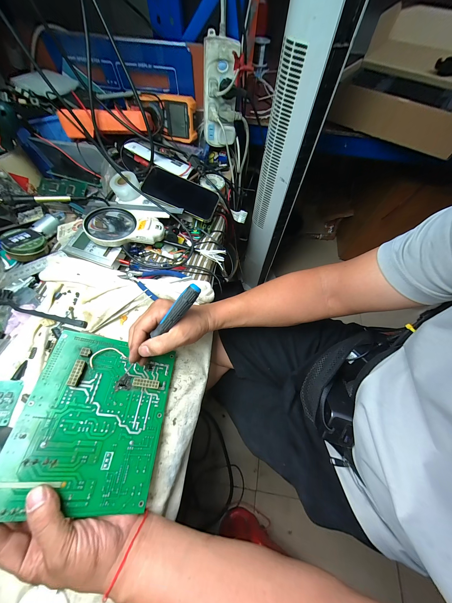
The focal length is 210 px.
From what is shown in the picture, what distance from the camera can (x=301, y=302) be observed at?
13.47 inches

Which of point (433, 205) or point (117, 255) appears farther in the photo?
point (433, 205)

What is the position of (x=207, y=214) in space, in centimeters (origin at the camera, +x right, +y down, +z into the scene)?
(-3.9, -18.6, 44.6)

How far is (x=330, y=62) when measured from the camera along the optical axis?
451 mm

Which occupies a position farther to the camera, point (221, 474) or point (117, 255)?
point (221, 474)

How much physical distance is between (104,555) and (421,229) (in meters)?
0.483

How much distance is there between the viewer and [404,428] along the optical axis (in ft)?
0.826

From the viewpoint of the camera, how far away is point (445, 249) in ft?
0.709

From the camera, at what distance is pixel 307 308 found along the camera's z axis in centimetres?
34.6

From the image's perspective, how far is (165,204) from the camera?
438mm

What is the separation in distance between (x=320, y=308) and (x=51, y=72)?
77.9 centimetres

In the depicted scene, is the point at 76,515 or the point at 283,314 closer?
the point at 76,515

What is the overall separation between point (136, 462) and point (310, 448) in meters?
0.272

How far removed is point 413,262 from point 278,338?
25.2 centimetres

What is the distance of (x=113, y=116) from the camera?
41.9 cm

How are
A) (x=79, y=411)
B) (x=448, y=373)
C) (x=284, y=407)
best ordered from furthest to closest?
(x=284, y=407)
(x=79, y=411)
(x=448, y=373)

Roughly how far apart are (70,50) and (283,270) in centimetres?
108.4

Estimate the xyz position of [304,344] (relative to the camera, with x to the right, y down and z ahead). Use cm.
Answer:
(16.2, 8.9, 42.8)

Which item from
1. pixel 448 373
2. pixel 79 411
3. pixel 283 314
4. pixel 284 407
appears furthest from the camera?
pixel 284 407

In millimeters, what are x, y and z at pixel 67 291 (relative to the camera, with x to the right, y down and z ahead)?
(-300, -19, 394)

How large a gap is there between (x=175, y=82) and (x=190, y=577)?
0.802 meters

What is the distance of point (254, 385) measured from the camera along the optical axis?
447 millimetres

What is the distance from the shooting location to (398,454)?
0.237 m
